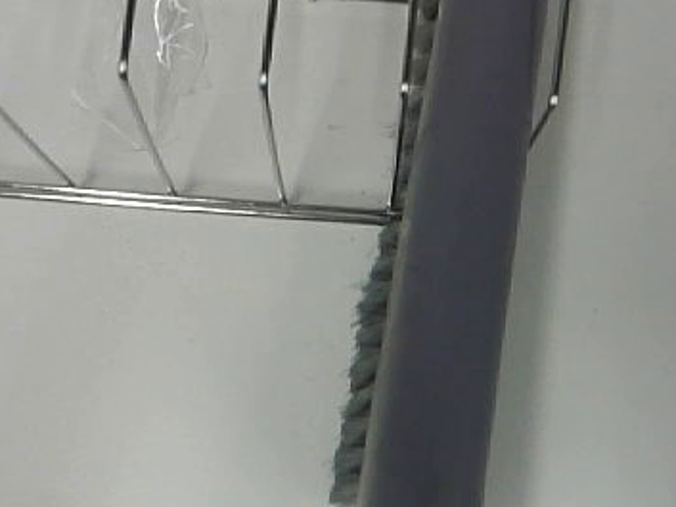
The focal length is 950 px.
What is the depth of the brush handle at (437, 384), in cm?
26.2
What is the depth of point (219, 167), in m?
0.350
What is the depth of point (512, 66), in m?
0.264
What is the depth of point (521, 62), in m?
0.264
